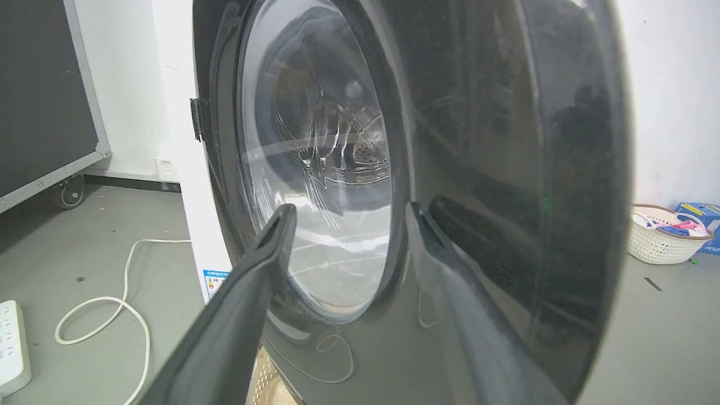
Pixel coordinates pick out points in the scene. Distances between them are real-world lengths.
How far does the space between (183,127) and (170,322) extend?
0.460m

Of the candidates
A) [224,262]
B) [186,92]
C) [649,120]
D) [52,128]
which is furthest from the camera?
[649,120]

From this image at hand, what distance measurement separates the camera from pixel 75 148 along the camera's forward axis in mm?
884

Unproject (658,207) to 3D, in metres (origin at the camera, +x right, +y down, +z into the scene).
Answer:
(1.265, 0.048, 1.085)

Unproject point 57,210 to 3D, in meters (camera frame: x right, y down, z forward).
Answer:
(-1.075, 0.051, 0.932)

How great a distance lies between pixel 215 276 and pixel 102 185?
0.943 m

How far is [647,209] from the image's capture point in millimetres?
1074

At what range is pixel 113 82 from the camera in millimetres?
908

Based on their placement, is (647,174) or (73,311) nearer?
(73,311)

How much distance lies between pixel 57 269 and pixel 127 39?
28.54 inches

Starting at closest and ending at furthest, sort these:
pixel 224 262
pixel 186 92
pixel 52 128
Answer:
pixel 186 92, pixel 224 262, pixel 52 128

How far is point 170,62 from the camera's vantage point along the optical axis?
38.6 centimetres

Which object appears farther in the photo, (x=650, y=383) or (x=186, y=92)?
(x=650, y=383)

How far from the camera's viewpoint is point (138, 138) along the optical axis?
100.8 centimetres

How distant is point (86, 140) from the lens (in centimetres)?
92.4

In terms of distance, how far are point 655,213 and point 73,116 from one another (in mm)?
2180

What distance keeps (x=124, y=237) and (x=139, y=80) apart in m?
0.528

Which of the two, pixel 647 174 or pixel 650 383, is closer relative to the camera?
pixel 650 383

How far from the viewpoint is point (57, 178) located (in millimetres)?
836

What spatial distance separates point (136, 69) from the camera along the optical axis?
2.922 ft

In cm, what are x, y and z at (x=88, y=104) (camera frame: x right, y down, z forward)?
(-93.2, -31.7, 90.6)

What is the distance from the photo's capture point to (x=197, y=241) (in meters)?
0.535

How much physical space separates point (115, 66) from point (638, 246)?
6.571 feet
